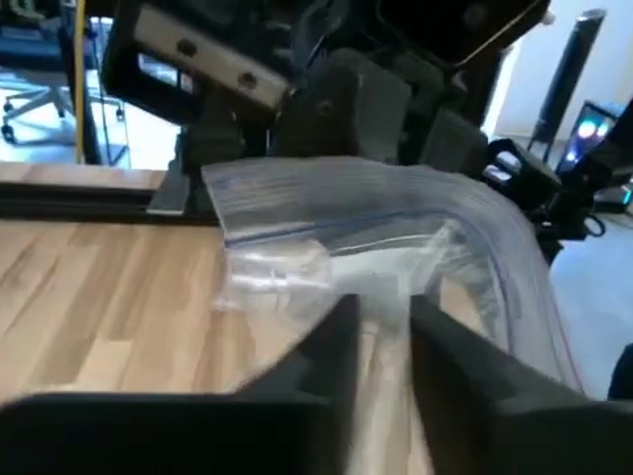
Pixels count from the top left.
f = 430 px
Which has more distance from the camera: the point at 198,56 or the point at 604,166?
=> the point at 604,166
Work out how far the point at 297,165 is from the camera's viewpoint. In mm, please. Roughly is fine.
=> 136 mm
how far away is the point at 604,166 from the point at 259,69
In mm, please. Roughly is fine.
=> 667 mm
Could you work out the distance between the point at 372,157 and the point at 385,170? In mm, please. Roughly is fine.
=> 8 mm
